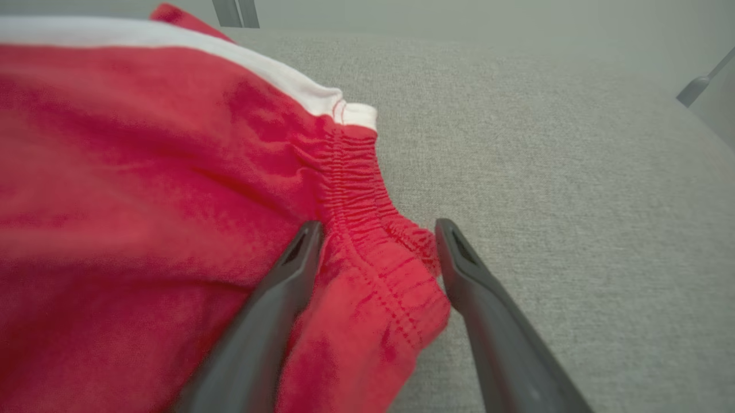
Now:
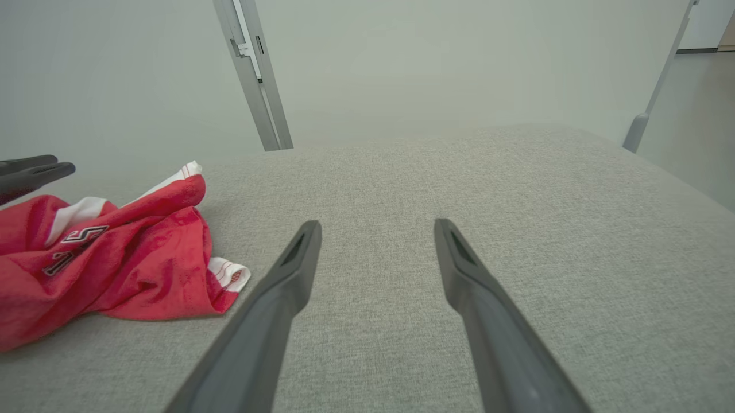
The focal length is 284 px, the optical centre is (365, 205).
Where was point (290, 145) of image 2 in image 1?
[255, 24]
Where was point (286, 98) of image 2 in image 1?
out of view
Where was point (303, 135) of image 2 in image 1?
[274, 13]
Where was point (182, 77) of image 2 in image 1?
out of view
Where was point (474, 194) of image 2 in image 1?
[494, 165]
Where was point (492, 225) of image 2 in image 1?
[513, 236]
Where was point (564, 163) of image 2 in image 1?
[639, 135]
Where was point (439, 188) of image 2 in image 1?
[438, 142]
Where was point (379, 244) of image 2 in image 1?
hidden
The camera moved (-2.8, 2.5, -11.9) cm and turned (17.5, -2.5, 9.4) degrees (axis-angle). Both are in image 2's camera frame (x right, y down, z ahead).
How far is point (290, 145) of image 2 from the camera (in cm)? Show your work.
In image 1: (255, 24)
Lens distortion: small
Without the rotation = (255, 24) rotated by (-17.5, 2.5, -9.4) degrees = (263, 146)
Disparity in x = 263 - 290 = -27 px
Pixels from centre = 263 - 365 = -102 px
Depth = (focal length * move right - pixels from centre * move ahead) / disparity = (284 * (-2.8) - (-102) * (-11.9)) / (-27) = (-795.2 - 1213.8) / (-27) = -2009 / (-27) = 74.4 cm
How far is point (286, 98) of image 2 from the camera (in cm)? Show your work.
In image 1: out of view, so can't triangulate
Depth by eye: about 66.6 cm
